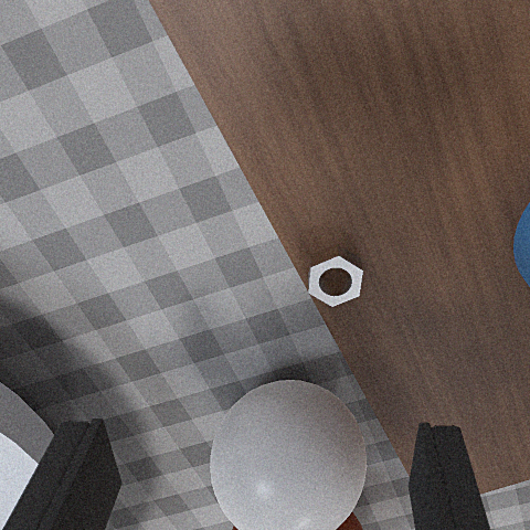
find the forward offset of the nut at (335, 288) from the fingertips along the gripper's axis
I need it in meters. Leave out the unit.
0.067
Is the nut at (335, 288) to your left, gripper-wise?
no
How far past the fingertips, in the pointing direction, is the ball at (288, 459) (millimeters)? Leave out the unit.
28
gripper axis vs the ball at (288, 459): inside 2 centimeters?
no
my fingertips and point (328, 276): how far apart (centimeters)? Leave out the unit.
7.3
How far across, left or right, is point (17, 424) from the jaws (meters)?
0.073 left
